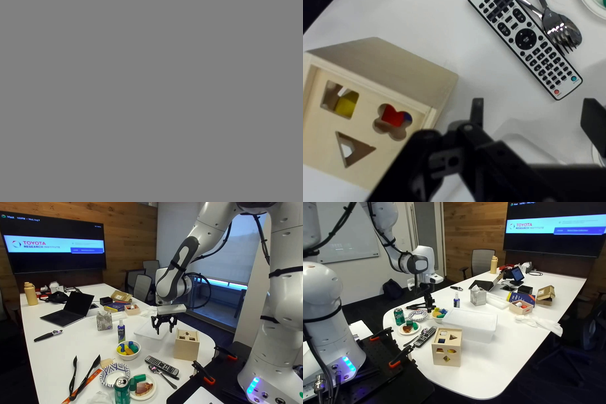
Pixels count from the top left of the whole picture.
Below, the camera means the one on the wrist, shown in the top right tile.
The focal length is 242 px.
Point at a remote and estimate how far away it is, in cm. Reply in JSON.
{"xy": [525, 38], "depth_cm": 34.5}
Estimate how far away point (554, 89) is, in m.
0.374
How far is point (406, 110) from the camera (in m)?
0.242
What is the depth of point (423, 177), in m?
0.091
